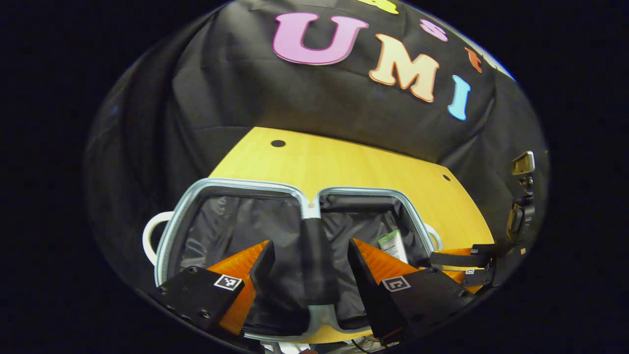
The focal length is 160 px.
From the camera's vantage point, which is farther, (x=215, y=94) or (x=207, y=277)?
(x=215, y=94)

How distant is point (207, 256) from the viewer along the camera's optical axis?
0.167 metres

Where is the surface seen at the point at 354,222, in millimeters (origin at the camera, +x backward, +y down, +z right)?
(-313, 103, 84)

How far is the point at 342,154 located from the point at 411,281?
53.3 centimetres

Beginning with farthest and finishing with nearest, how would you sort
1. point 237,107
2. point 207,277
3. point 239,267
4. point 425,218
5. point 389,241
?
point 237,107
point 425,218
point 389,241
point 239,267
point 207,277

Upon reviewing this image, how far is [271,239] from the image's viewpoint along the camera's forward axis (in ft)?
0.719

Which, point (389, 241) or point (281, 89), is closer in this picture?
point (389, 241)

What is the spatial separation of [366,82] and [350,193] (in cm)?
46.8

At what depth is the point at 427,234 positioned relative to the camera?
23.8cm

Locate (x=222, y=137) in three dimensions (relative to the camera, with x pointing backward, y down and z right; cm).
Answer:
(-58.3, -21.1, -40.1)

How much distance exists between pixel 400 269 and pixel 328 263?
0.124 metres

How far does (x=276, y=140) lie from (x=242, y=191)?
1.125 feet

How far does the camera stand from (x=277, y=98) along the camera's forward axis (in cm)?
50.3

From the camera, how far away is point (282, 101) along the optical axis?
1.680 feet

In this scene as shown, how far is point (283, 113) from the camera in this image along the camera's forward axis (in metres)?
0.552

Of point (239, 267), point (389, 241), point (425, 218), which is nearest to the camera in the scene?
point (239, 267)

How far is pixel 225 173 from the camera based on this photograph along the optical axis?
36.5 centimetres

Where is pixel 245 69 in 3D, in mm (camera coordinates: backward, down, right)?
(-390, -455, -249)

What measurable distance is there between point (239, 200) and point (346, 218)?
219 mm

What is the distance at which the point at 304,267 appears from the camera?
174 mm

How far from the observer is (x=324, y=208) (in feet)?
1.027

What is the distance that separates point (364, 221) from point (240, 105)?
0.617 metres

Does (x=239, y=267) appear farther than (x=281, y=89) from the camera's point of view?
No
